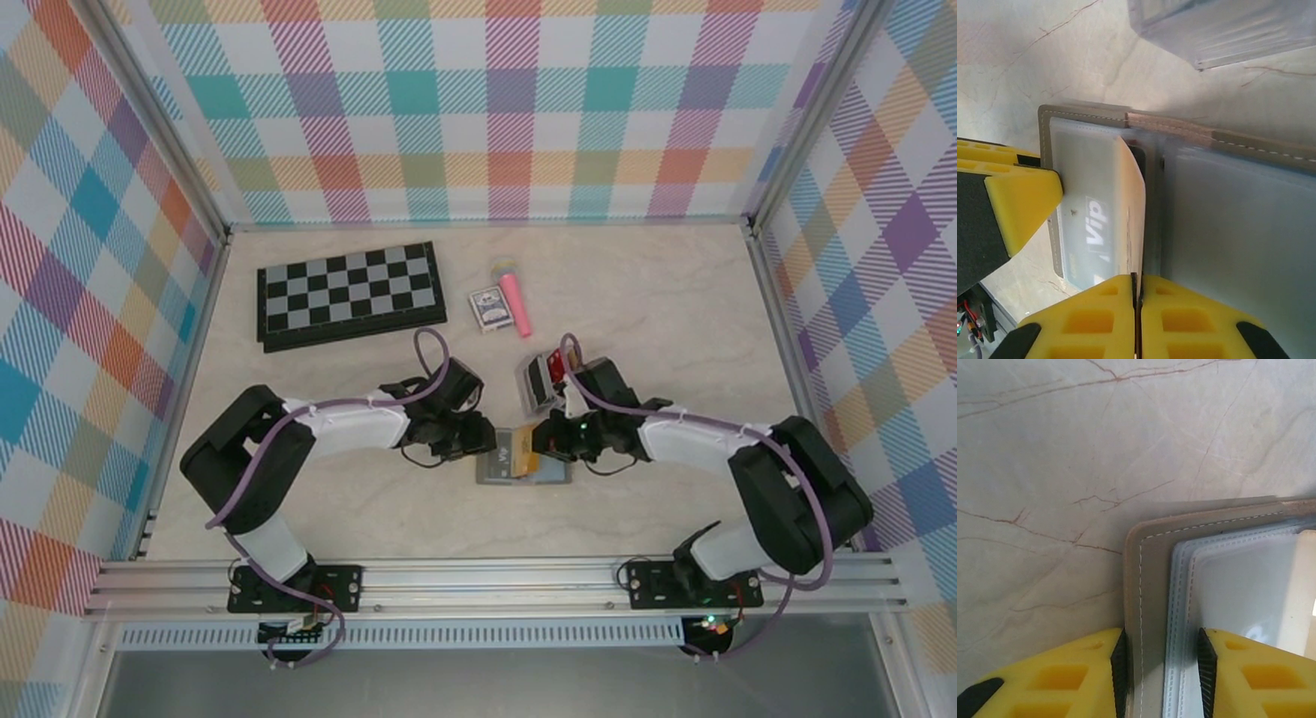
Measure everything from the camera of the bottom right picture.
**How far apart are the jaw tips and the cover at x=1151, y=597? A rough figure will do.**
0.02 m

